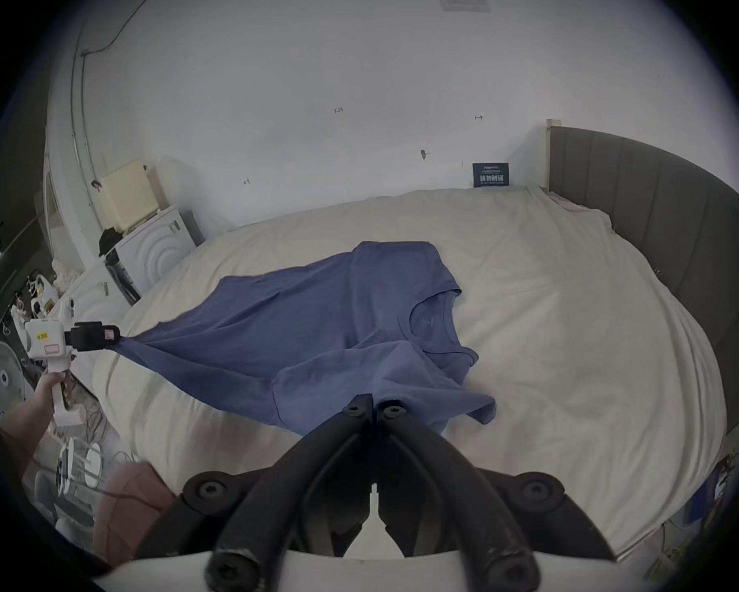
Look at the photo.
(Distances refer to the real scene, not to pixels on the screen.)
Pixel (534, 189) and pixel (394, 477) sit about 1036 mm from each other.
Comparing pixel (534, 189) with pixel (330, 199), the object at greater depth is pixel (330, 199).
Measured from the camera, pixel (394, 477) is 70 mm away.
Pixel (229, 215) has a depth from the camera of 1257 mm.
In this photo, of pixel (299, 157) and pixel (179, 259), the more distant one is pixel (179, 259).
